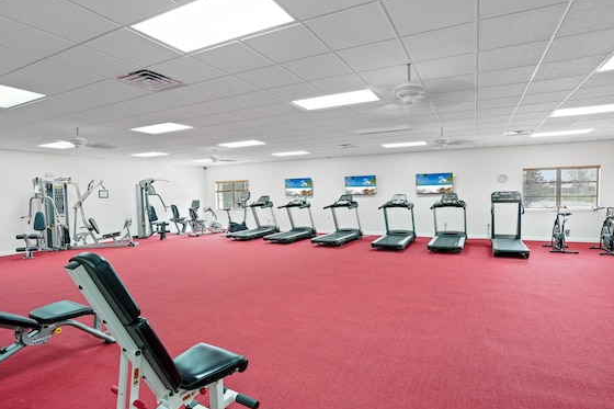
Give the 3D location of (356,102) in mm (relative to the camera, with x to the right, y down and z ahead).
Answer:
(730, -1468, 4707)

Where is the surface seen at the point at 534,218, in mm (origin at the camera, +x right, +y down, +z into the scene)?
(6267, 395, 8618)

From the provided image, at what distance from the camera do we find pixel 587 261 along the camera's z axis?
594 cm

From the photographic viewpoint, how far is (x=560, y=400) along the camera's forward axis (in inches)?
80.4

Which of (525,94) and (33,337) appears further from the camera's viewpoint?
(525,94)

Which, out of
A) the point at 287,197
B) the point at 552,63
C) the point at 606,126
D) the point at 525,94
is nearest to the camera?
the point at 552,63

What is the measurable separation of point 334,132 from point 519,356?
5.18 meters

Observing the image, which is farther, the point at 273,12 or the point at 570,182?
the point at 570,182

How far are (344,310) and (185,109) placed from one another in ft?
11.9

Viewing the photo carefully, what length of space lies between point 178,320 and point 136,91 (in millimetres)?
2761

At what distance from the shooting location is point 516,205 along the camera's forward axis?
8.68 metres

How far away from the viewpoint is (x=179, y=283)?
5371 mm

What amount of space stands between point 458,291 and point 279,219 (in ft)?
28.3

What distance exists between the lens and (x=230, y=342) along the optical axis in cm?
311

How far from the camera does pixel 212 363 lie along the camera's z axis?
191 centimetres

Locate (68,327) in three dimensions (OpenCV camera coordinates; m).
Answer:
(-2.66, 1.38, 3.78)

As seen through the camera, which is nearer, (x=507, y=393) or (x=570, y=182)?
(x=507, y=393)

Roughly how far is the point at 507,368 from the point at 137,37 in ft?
13.0

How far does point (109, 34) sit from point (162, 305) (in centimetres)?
311

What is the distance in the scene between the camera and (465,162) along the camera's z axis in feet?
30.8

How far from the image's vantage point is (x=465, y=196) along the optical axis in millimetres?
9386

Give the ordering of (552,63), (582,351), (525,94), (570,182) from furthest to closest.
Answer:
(570,182) → (525,94) → (552,63) → (582,351)

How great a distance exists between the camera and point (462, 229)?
9413 millimetres
